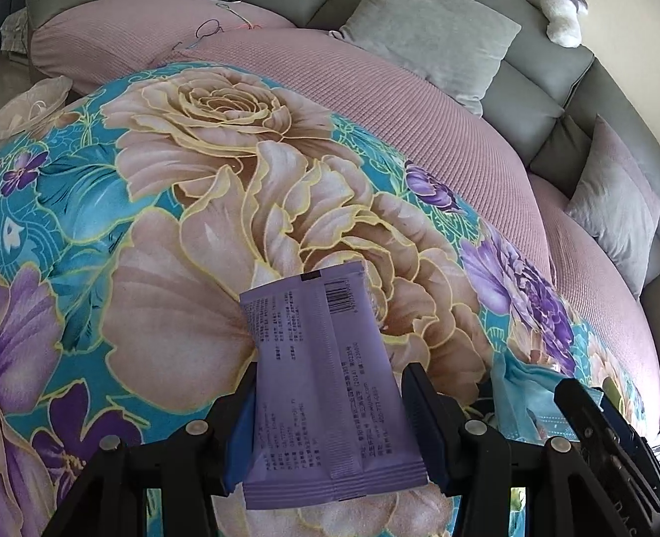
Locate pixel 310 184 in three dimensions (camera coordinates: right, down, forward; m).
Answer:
(-0.015, -0.063, 0.221)

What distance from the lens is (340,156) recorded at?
0.260 metres

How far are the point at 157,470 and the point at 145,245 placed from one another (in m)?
0.123

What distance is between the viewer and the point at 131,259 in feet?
0.458

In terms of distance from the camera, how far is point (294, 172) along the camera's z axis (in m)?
0.221

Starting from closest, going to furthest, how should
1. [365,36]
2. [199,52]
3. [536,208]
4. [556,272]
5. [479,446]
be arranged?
[479,446] < [199,52] < [556,272] < [536,208] < [365,36]

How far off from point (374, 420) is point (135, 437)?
0.105 metres

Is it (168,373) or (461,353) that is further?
(461,353)

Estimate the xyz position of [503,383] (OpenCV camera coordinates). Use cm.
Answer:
(11.3, 7.2, 16.3)

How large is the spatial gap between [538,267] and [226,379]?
413 millimetres

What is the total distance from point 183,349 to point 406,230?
0.609 feet

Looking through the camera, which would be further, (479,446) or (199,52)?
(199,52)

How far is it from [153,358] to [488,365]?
0.727 feet

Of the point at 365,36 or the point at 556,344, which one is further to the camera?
the point at 365,36

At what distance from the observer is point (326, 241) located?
0.199m

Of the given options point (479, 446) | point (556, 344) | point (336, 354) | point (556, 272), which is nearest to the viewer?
point (479, 446)

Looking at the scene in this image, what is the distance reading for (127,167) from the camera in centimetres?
16.1

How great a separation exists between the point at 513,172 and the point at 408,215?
0.397 m

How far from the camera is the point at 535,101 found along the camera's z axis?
0.629 metres

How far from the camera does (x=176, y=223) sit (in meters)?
0.158

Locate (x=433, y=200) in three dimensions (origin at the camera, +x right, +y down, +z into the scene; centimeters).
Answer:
(10.1, -6.8, 28.3)

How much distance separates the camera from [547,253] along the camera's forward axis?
423 millimetres

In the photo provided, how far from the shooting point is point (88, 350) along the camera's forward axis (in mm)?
109
